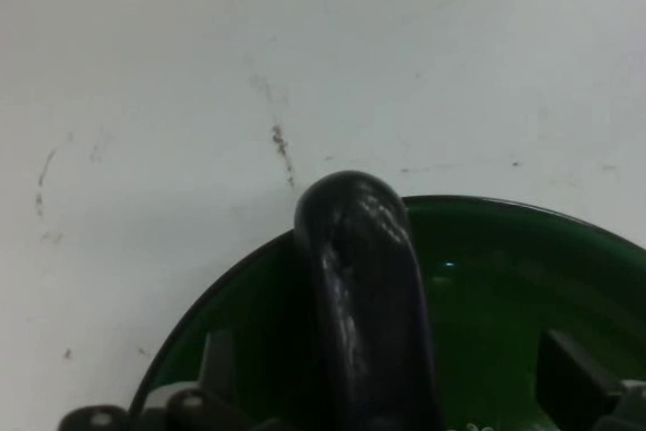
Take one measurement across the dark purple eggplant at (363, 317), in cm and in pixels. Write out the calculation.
True size ≈ 3.4 cm
Endpoints: (321, 327), (425, 304)
Apparent size = √((425 − 321)² + (327 − 304)²) = 107 px
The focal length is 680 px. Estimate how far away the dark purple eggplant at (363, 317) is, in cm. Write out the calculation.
Distance from the camera = focal length × true size / apparent size = 680 × 3.4 / 107 = 21.6 cm
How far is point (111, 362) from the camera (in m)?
0.271
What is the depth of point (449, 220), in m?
0.273
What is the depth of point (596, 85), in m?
0.328
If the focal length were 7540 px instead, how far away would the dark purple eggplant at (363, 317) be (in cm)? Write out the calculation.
Distance from the camera = focal length × true size / apparent size = 7540 × 3.4 / 107 = 239.6 cm
